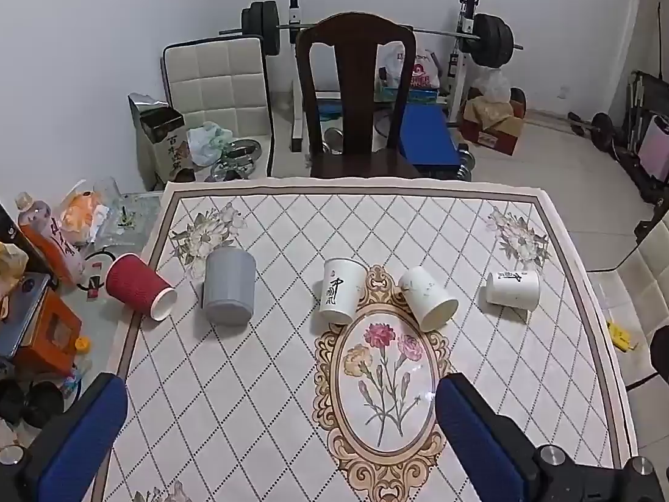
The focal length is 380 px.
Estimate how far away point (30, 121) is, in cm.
64.1
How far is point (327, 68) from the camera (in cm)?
216.8
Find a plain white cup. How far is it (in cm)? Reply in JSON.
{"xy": [430, 302], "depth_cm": 52.0}
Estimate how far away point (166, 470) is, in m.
0.457
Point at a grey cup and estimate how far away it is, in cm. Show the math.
Position in the image: (227, 293)
Edges: (226, 324), (231, 246)
Size in pixels = √((231 - 226)² + (324 - 246)²) = 78 px
Real size ≈ 12.2 cm
Distance from the camera = focal length · real size / size in pixels = 380 · 12.2 / 78 = 59.4 cm
